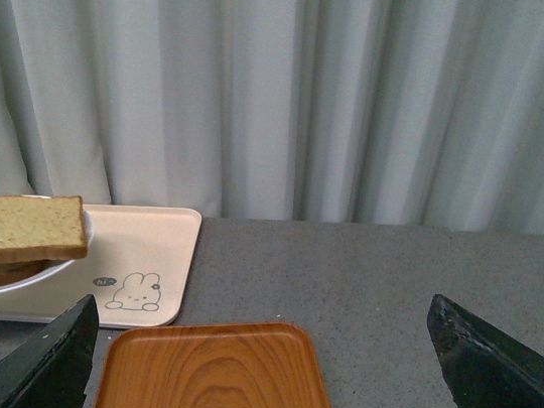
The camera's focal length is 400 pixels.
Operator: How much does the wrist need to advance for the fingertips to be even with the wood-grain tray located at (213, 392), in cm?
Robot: 17.7cm
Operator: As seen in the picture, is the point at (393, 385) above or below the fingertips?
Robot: Below
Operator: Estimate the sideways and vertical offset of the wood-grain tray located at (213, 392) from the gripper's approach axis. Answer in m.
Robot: Left by 0.017m / down by 0.279m
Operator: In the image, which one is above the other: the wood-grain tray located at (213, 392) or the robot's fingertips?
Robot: The robot's fingertips
